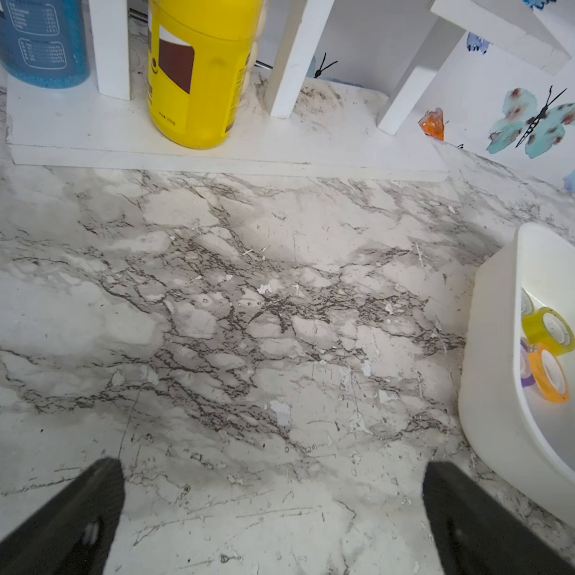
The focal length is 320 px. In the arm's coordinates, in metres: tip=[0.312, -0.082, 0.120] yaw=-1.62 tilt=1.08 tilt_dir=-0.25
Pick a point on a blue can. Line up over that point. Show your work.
Blue can: pixel (37, 40)
Where the gripper would land: (206, 495)
Offset right in the image: about -0.156 m
Offset up in the image: about 0.251 m
Image right, in the arm's axes = (cos(yaw), sin(yaw)) = (cos(-1.62), sin(-1.62)) = (-0.049, -0.999)
Image up, in the arm's axes = (-sin(yaw), cos(yaw)) = (0.999, -0.049)
Move = offset right * image right + offset up * image up = -0.156 * (-0.049, -0.999) + 0.251 * (0.999, -0.049) = (0.258, 0.144) m
Goal = tip + move = (0.312, -0.082) + (0.258, 0.144) = (0.570, 0.062) m
Distance to move = sqrt(0.258^2 + 0.144^2) = 0.295 m
Lined up to begin with (within 0.02 m)? 0.295 >= 0.02, so no
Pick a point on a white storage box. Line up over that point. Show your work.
White storage box: pixel (495, 398)
Where the gripper would land: (206, 495)
Offset right in the image: about 0.184 m
Offset up in the image: about 0.054 m
Image right, in the arm's axes = (cos(yaw), sin(yaw)) = (cos(-1.62), sin(-1.62)) = (-0.049, -0.999)
Image up, in the arm's axes = (-sin(yaw), cos(yaw)) = (0.999, -0.049)
Move = offset right * image right + offset up * image up = 0.184 * (-0.049, -0.999) + 0.054 * (0.999, -0.049) = (0.045, -0.186) m
Goal = tip + move = (0.312, -0.082) + (0.045, -0.186) = (0.357, -0.268) m
Distance to move = sqrt(0.045^2 + (-0.186)^2) = 0.191 m
Lined up to begin with (within 0.02 m)? 0.191 >= 0.02, so no
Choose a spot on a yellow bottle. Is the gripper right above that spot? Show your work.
Yellow bottle: pixel (201, 74)
Where the gripper would land: (206, 495)
Offset right in the image: about -0.044 m
Offset up in the image: about 0.230 m
Image right, in the arm's axes = (cos(yaw), sin(yaw)) = (cos(-1.62), sin(-1.62)) = (-0.049, -0.999)
Image up, in the arm's axes = (-sin(yaw), cos(yaw)) = (0.999, -0.049)
Move = offset right * image right + offset up * image up = -0.044 * (-0.049, -0.999) + 0.230 * (0.999, -0.049) = (0.232, 0.033) m
Goal = tip + move = (0.312, -0.082) + (0.232, 0.033) = (0.544, -0.049) m
Distance to move = sqrt(0.232^2 + 0.033^2) = 0.234 m
Lined up (within 0.02 m)? 0.234 >= 0.02, so no
